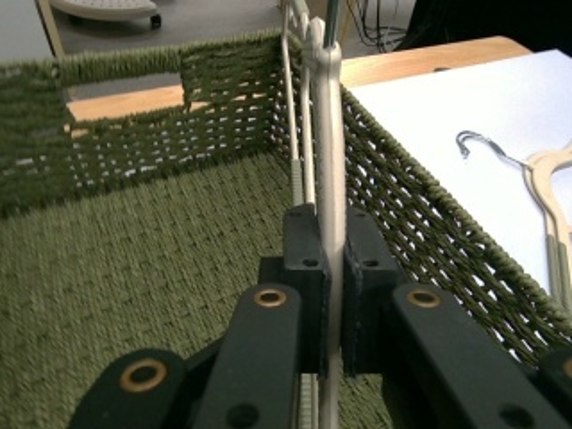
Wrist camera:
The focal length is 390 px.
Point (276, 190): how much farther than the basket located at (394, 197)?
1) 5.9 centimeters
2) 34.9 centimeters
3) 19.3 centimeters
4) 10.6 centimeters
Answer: 4)
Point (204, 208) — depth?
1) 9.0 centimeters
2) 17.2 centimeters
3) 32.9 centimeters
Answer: 3)
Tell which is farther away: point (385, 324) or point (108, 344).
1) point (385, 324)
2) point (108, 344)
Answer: 2)
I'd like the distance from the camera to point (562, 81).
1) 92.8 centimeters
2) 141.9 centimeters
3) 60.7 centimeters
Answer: 3)
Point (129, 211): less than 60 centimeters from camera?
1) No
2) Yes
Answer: 2)
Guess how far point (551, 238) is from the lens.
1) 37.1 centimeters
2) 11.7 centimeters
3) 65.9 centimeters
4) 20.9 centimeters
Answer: 1)
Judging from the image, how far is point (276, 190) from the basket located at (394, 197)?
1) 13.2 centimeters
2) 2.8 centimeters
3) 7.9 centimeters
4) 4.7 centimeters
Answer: 1)
